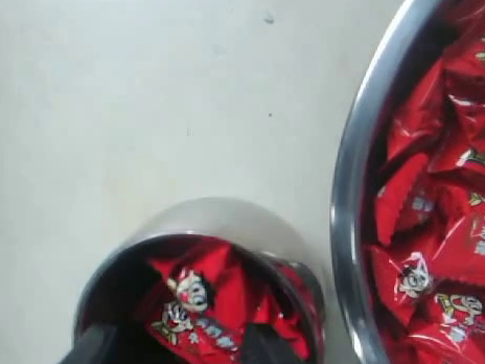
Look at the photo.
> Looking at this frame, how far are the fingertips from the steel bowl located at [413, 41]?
11.3 cm
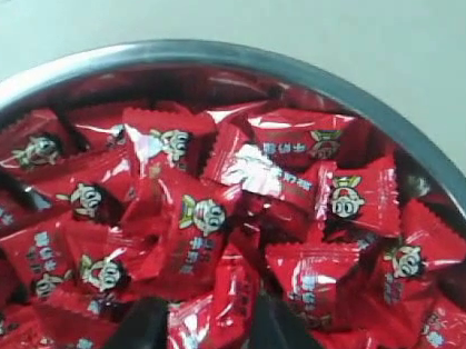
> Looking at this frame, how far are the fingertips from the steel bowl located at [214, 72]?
9.9 cm
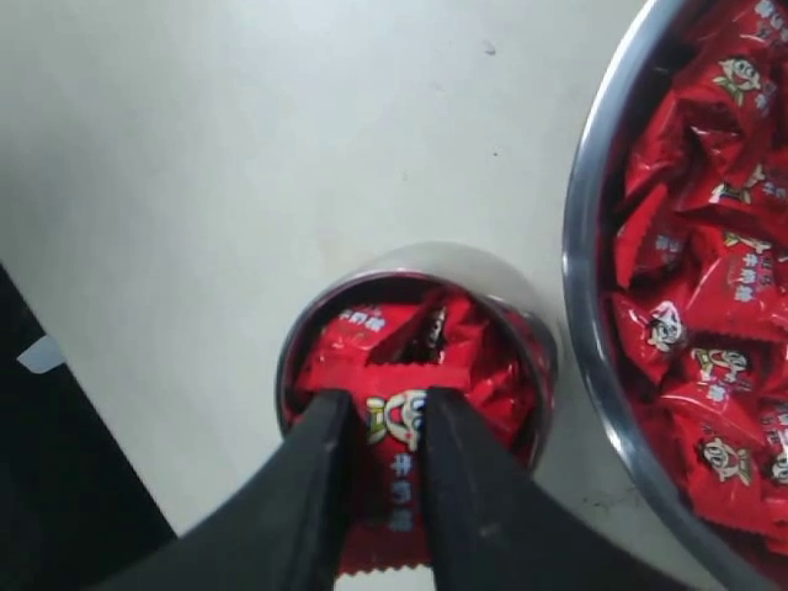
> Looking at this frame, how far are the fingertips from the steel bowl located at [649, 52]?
12.2 cm
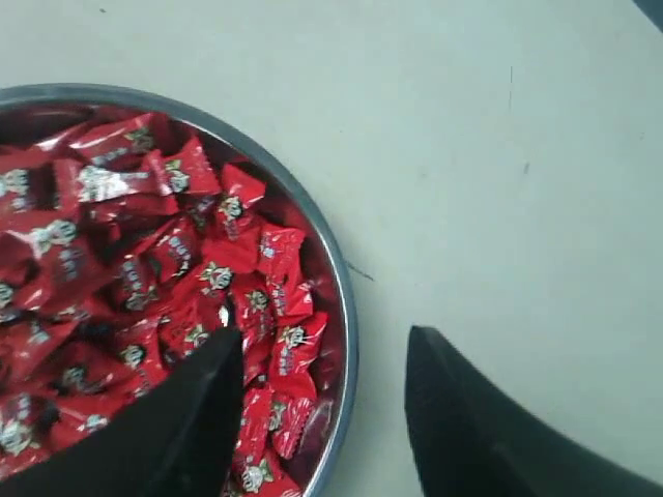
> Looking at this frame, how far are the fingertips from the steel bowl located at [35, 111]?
16.9 cm
